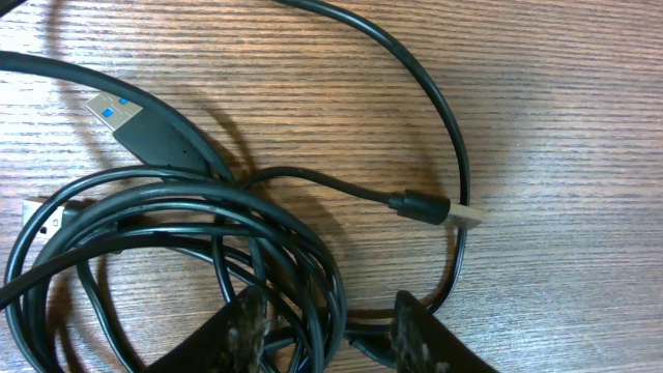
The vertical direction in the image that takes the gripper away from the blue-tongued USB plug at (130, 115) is down.
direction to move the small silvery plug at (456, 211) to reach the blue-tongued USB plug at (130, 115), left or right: left
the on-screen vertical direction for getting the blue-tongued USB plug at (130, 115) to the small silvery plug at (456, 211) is down
